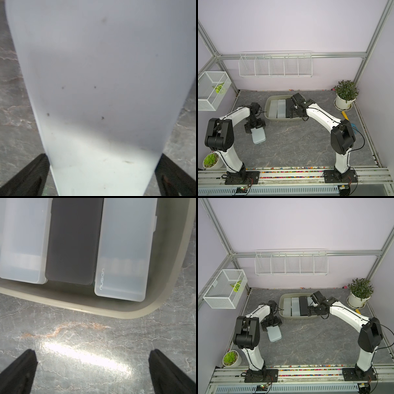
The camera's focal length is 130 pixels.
**Question:** If the jaws kept going straight ahead, would they pass within 1 cm of the beige tub at (65, 304)? Yes or no?
**Answer:** No

**Question:** Would a 3.4 cm advance of the TCP along its approach vector fall short of the beige tub at (65, 304)? Yes or no?
**Answer:** Yes

